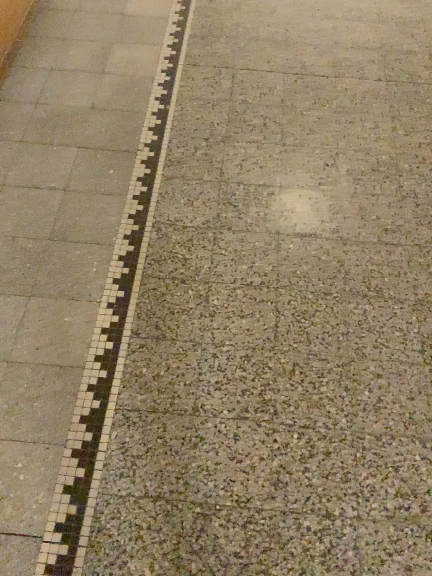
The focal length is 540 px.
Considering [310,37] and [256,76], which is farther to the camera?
[310,37]

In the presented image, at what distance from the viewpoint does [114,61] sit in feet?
7.01

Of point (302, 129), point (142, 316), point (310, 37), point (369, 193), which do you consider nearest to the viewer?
point (142, 316)

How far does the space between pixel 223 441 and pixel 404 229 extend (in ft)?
2.93

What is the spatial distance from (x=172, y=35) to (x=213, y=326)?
1388mm

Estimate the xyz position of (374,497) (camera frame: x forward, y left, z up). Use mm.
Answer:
(1281, -371, -491)

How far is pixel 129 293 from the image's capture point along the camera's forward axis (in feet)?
5.13

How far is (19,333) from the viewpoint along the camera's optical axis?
149 cm

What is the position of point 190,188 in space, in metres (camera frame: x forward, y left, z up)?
(1.78, 0.08, 0.33)

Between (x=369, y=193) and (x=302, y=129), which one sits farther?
(x=302, y=129)

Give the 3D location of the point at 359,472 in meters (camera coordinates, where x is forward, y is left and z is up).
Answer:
(1.31, -0.34, -0.44)

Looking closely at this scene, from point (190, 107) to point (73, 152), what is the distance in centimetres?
47

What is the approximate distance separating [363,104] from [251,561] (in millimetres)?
1618

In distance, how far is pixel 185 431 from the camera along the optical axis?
4.44 ft

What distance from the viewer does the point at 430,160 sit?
1.88m

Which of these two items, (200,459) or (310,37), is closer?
(200,459)

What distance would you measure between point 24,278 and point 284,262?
77 centimetres

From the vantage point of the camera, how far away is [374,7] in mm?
2390

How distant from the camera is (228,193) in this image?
5.82ft

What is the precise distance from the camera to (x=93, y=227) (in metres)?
1.69

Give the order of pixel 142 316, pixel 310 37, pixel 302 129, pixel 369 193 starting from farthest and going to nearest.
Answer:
pixel 310 37
pixel 302 129
pixel 369 193
pixel 142 316

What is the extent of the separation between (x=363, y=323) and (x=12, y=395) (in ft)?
3.16

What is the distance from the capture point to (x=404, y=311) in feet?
5.08
